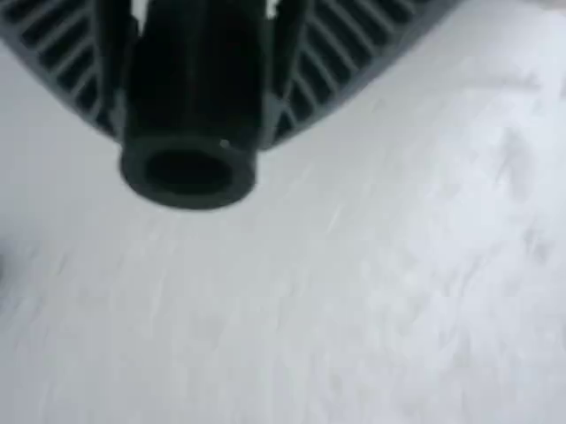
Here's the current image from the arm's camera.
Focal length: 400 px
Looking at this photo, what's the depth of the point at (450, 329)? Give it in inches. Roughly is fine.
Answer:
Around 11 in.
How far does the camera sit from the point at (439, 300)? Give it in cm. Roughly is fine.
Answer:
Around 27 cm.
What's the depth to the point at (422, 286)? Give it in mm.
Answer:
Around 271 mm.
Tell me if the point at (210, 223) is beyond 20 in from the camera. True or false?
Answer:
False.
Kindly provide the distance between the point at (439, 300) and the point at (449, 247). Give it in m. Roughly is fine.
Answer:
Around 0.04 m.
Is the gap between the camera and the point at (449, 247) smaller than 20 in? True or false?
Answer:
True.
